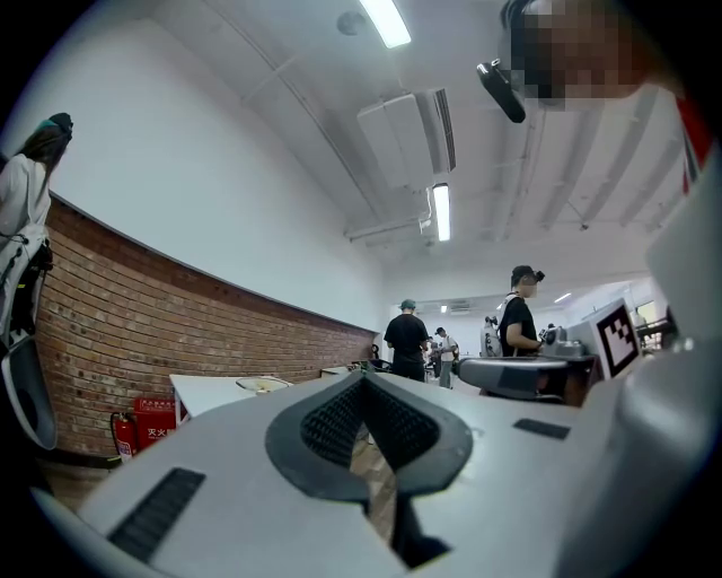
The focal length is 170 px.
camera depth of pixel (420, 348)	2.0 m.
camera depth of pixel (265, 247)	1.4 m.
camera depth of pixel (222, 387)	0.8 m.
camera depth of pixel (360, 155)	2.0 m.
camera depth of pixel (399, 136)	1.2 m.
camera depth of pixel (446, 289)	3.6 m.
